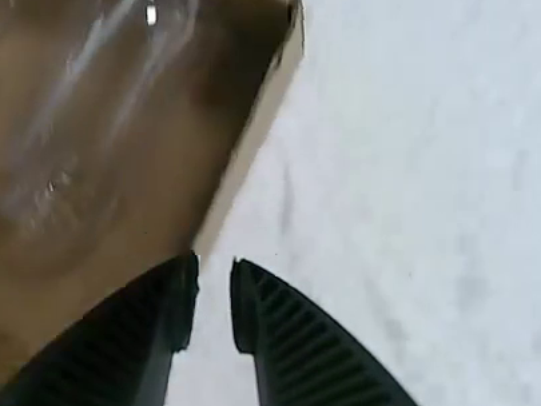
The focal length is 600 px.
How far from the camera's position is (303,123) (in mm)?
234

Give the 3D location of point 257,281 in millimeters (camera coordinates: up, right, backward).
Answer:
(-17, -3, -134)

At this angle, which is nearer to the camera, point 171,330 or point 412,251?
point 171,330

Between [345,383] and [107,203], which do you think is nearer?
[345,383]

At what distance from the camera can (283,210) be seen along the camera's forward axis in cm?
23.2

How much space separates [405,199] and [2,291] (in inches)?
6.47

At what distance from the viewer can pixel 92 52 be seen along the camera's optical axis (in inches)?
9.64

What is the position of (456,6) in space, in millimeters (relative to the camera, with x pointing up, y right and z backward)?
(74, 70, -233)

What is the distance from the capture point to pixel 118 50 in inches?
9.60

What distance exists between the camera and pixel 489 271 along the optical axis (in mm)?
222

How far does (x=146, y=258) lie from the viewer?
23.5 centimetres

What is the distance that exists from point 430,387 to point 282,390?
138 mm

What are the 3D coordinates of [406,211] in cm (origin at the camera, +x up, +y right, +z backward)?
(-0.3, 5.1, -22.7)

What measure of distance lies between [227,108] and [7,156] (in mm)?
94

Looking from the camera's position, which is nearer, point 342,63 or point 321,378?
point 321,378

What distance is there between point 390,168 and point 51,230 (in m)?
0.136

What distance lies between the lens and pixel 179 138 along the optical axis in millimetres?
238

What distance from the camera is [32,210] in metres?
0.242

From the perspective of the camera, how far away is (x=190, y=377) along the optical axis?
22.9 cm

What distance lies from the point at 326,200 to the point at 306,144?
23 millimetres

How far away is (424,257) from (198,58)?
0.117 meters
